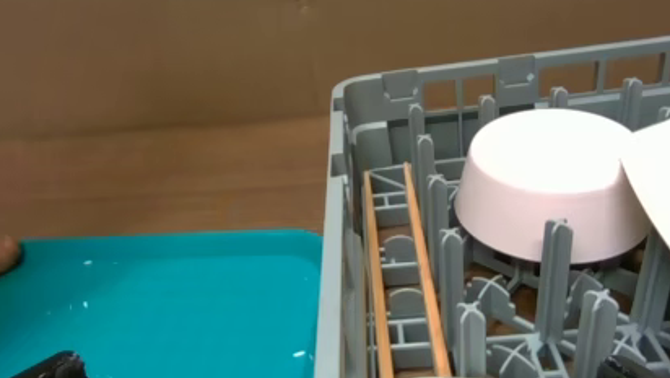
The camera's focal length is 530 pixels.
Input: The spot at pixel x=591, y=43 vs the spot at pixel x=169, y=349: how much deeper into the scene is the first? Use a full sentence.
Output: The front-to-back separation from the spot at pixel x=169, y=349 back to the spot at pixel x=591, y=43 is 8.0 in.
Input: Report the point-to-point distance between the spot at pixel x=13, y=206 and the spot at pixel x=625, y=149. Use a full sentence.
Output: Measured in 3D, the distance from the spot at pixel x=13, y=206 to the spot at pixel x=625, y=149 is 22.2 in.
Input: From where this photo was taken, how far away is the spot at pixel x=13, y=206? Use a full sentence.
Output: The range from the camera to the spot at pixel x=13, y=206 is 21.7 in.
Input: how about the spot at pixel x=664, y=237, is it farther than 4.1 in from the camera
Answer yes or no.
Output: Yes.
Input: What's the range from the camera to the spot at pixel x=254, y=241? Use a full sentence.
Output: Relative to the camera, the spot at pixel x=254, y=241 sits at a depth of 16.3 in.
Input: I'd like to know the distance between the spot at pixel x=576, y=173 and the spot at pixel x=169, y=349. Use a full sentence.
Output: The vector from the spot at pixel x=576, y=173 to the spot at pixel x=169, y=349 has a length of 10.5 in.
